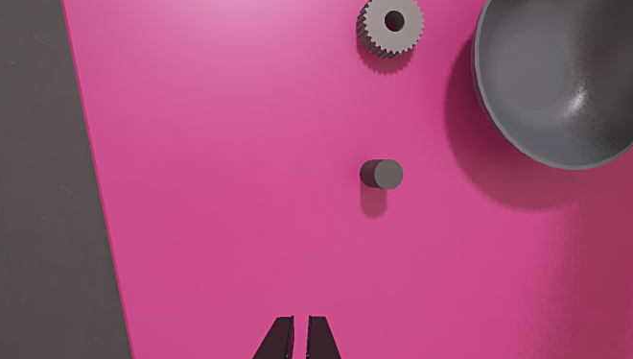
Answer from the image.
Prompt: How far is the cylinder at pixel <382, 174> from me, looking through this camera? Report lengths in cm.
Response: 32.5 cm

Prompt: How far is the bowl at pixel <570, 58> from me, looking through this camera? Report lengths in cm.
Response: 38.5 cm

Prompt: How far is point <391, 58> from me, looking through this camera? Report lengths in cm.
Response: 35.6 cm

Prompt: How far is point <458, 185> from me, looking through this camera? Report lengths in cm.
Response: 37.4 cm

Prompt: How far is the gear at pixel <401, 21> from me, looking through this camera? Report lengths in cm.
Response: 34.5 cm

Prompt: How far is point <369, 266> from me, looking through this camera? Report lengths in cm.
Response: 36.1 cm

